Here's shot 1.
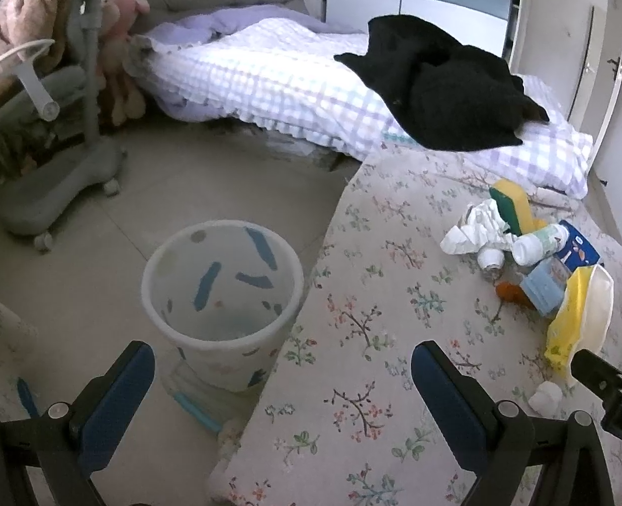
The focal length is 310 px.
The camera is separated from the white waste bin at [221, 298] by 49.4 cm.
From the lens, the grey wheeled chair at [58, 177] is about 80.9 cm away.
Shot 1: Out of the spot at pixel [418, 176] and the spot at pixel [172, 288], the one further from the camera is the spot at pixel [418, 176].
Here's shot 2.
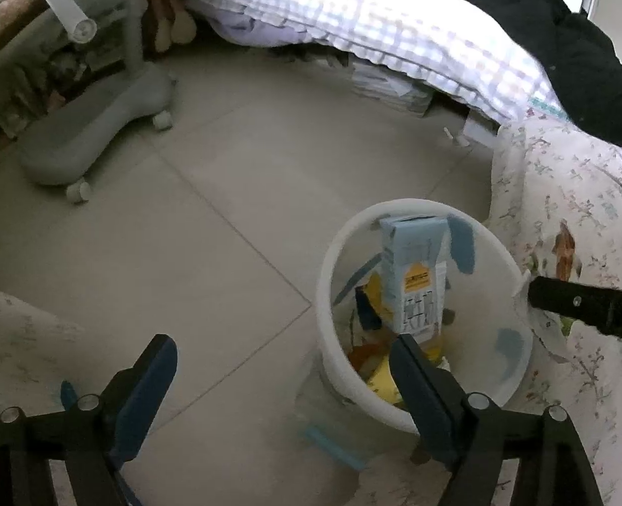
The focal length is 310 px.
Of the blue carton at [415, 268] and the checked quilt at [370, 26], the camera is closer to the blue carton.
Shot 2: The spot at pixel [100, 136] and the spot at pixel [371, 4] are 75.2 cm apart.
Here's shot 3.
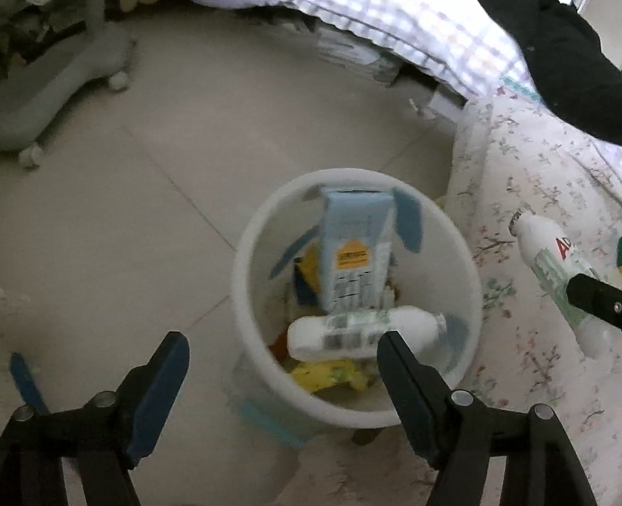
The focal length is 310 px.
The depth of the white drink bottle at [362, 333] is 20.1 cm.
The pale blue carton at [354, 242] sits 22.2 cm from the camera.
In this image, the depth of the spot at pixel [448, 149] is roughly 75.9 cm.
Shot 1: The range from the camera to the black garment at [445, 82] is 52.4 cm.
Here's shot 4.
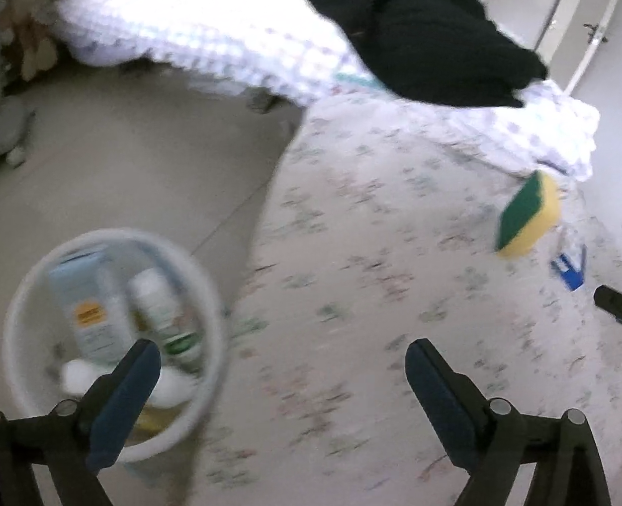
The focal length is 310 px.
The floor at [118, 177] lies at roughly 63.0 cm from the camera.
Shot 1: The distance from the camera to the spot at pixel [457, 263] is 36.2 cm.
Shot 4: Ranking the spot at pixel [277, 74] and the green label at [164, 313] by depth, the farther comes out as the spot at pixel [277, 74].
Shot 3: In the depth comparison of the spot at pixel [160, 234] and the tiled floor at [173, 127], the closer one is the spot at pixel [160, 234].
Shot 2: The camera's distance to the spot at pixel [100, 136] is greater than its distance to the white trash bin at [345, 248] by 41.4 cm.
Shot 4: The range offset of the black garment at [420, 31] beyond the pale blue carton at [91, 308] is 14.8 cm.
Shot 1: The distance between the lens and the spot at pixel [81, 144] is 97.6 cm.
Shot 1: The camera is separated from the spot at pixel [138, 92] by 117.9 cm.
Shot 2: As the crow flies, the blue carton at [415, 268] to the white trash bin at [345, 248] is 5.9 cm.
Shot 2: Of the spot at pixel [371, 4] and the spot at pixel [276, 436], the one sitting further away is the spot at pixel [371, 4].
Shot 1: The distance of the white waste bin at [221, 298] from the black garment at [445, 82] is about 60.5 cm.
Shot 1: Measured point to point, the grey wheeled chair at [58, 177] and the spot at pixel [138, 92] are 63.3 cm apart.
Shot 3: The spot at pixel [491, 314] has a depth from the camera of 20.8 cm.
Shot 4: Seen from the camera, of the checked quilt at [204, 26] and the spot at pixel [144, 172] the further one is the spot at pixel [144, 172].
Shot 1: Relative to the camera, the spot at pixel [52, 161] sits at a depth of 89.5 cm.
